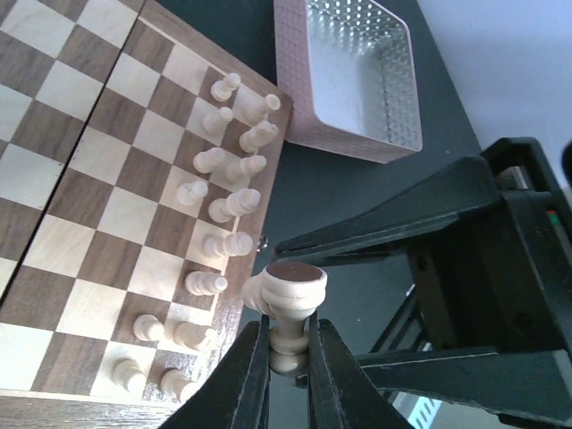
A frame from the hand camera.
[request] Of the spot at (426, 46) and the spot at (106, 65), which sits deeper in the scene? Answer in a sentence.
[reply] Of the two, the spot at (426, 46) and the spot at (106, 65), the farther is the spot at (426, 46).
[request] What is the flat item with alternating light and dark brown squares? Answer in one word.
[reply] Chessboard
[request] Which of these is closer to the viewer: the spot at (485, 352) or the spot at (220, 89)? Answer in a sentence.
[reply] In the depth comparison of the spot at (485, 352) and the spot at (220, 89), the closer one is the spot at (485, 352).
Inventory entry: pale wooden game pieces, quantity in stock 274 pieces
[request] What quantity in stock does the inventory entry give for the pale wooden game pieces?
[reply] The entry gives a stock of 274 pieces.
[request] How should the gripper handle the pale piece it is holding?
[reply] Keep a gentle but steady grip on it and lift it clear of the other pieces so that none get knocked over.
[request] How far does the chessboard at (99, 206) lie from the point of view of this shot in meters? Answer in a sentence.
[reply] The range from the camera to the chessboard at (99, 206) is 0.218 m.
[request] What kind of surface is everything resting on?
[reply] Everything is resting on a dark, plain tabletop.
